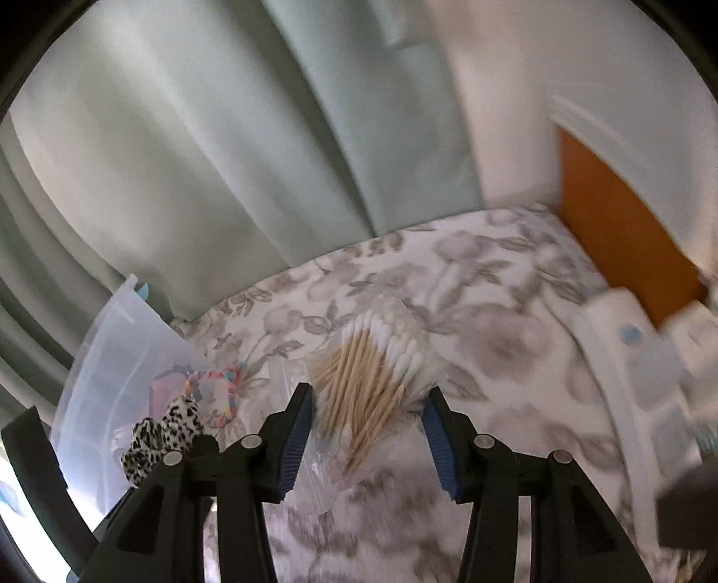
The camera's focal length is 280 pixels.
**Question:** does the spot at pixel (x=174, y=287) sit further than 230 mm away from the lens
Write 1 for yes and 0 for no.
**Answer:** 1

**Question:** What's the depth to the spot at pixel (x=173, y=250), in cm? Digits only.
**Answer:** 28.8

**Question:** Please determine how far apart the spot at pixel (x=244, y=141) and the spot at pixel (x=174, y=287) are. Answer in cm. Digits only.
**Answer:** 26.4

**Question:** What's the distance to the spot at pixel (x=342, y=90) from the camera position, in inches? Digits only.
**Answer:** 6.4

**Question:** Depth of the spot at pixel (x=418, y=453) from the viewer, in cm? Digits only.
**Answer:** 16.7

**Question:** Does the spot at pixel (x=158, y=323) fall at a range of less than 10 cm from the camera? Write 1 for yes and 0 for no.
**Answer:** 0

